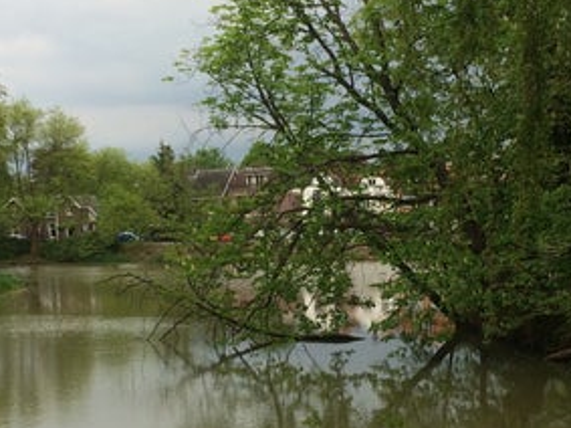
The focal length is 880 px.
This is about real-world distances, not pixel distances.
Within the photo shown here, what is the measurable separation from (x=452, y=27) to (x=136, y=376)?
36.3 ft

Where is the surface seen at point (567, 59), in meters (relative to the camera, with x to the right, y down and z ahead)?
(1.28, -0.70, 4.02)

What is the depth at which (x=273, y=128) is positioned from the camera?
47.7ft

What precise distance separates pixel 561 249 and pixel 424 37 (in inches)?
138

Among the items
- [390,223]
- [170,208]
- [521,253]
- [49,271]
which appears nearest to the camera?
[521,253]

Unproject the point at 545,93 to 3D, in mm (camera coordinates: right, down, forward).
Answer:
(1113, -513, 3794)

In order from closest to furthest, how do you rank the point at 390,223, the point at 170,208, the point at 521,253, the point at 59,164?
the point at 521,253 → the point at 390,223 → the point at 170,208 → the point at 59,164

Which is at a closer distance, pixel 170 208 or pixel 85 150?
pixel 170 208

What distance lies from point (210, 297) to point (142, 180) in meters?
48.1

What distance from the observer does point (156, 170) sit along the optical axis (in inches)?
2587

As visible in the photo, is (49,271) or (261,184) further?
(49,271)

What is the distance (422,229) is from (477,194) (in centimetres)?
417

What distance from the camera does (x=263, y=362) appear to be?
1564cm

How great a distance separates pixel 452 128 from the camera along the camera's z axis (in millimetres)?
10807

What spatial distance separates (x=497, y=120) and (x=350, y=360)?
7820mm

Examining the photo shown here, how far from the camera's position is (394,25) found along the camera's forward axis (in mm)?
13076

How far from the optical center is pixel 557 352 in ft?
45.9

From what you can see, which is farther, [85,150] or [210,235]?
[85,150]

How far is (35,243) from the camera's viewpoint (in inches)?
2016

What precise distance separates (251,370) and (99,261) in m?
36.3

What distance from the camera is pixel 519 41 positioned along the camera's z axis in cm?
387

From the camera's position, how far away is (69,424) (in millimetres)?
11424

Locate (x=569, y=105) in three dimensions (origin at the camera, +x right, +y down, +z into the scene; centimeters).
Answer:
(174, -66, 543)
